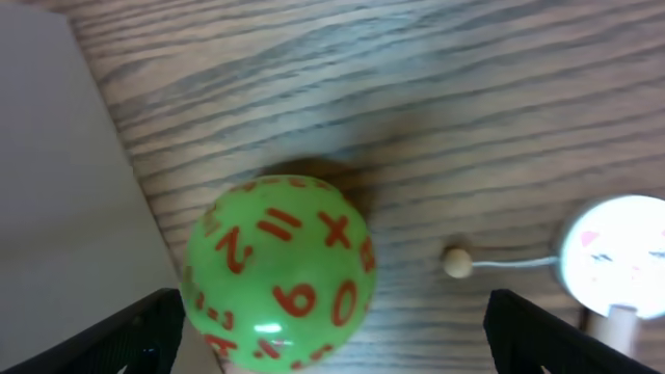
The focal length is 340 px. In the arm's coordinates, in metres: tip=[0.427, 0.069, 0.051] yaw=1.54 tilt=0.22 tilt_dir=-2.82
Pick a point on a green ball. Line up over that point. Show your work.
Green ball: pixel (278, 272)
Spot straight below the gripper: (328, 309)
Error right in the image ≈ -0.012 m
Error up in the image ≈ 0.013 m
Image right, in the arm's axes = (cos(yaw), sin(yaw)) = (cos(1.54), sin(1.54)) = (0.031, 1.000)
Image up, in the arm's axes = (-sin(yaw), cos(yaw)) = (-1.000, 0.031)
Move = error right × image right + error up × image up = -0.012 × (0.031, 1.000) + 0.013 × (-1.000, 0.031) = (-0.013, -0.012) m
Goal = tip + move = (0.427, 0.069) + (-0.013, -0.012) = (0.414, 0.057) m
Length of the move = √((-0.013)² + (-0.012)²) = 0.018 m
Lined up already (within 0.02 m)? 0.018 < 0.02, so yes
